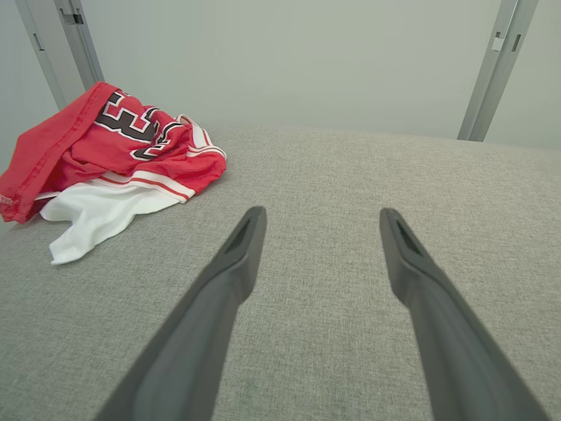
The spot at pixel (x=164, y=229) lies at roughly 0.263 meters from the camera.
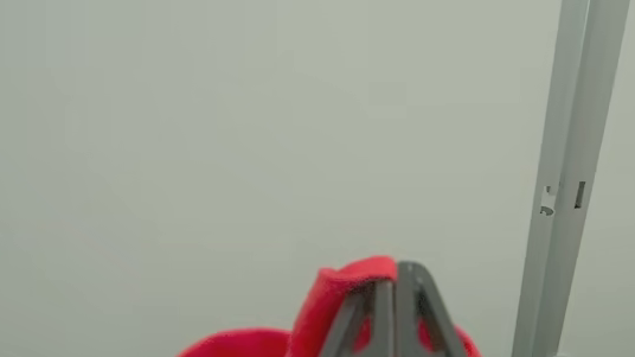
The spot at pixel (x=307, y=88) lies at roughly 0.571 meters from the camera.
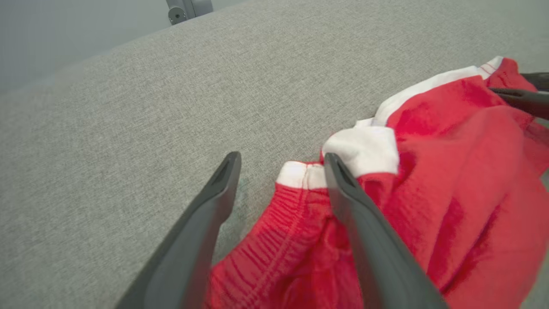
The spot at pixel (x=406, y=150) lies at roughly 0.109 meters from the camera.
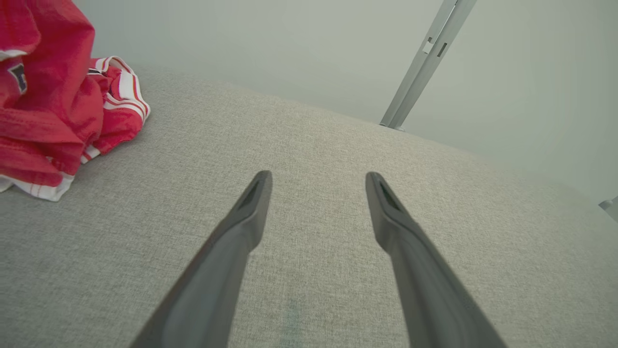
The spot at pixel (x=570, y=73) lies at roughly 0.607 meters from the camera.
